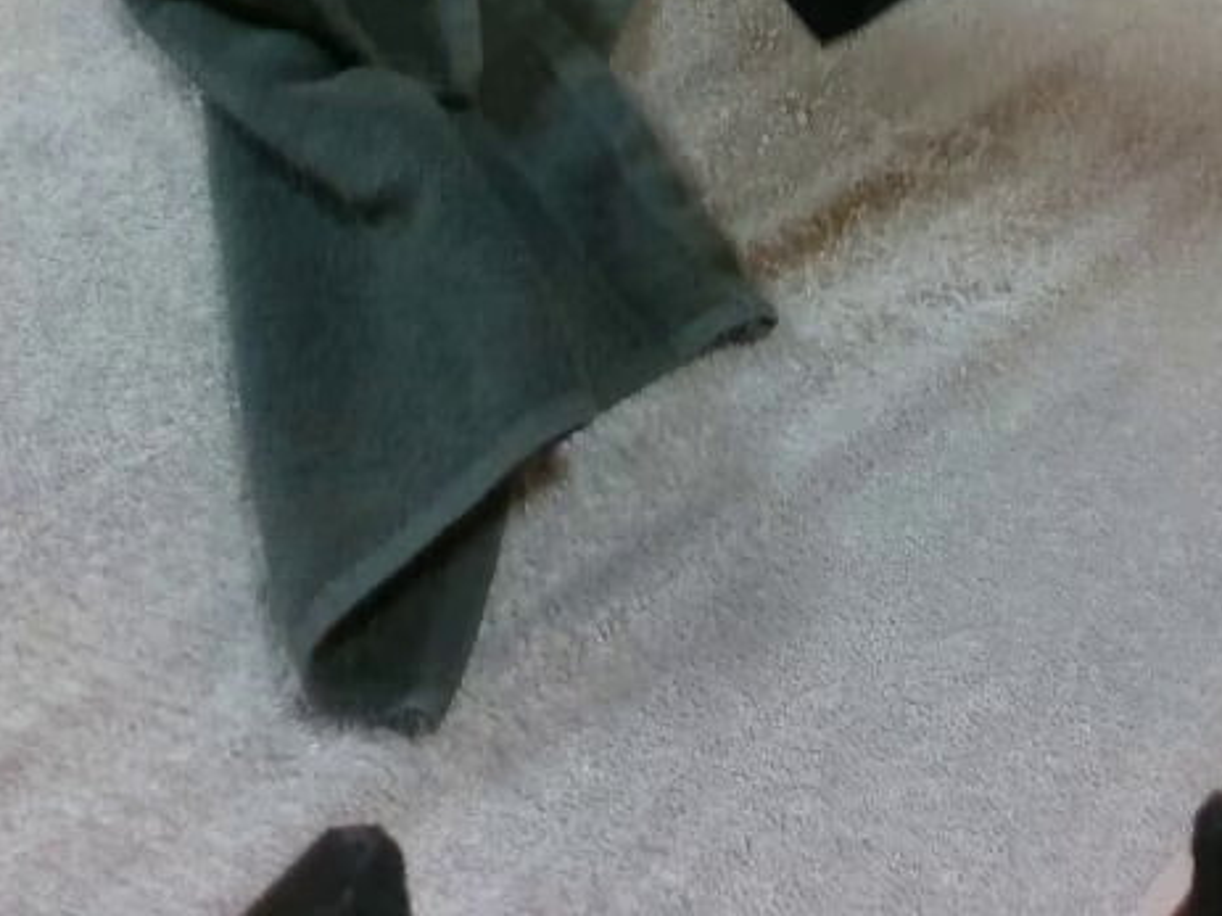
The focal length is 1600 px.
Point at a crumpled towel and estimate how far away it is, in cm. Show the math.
Pixel: (434, 257)
Edges: (231, 340), (716, 223)
Apparent size = √((716 - 231)² + (340 - 223)²) = 499 px
Physical size ≈ 14.7 cm
Distance = focal length · physical size / apparent size = 1600 · 14.7 / 499 = 47.1 cm
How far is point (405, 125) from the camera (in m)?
0.48
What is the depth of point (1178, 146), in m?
0.56
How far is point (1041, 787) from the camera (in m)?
0.41
